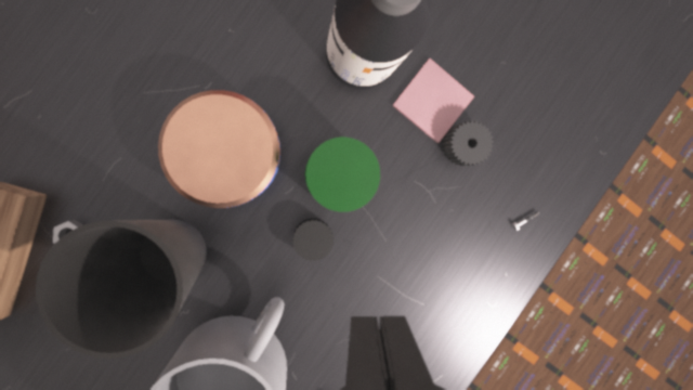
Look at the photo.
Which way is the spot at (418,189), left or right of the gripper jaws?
Right.
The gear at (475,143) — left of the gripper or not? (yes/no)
No.
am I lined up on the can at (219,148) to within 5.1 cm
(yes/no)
No.
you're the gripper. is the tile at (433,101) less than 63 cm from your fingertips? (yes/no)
Yes.
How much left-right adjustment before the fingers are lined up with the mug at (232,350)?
0.08 m left.
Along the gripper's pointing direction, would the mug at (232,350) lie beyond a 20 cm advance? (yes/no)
No.
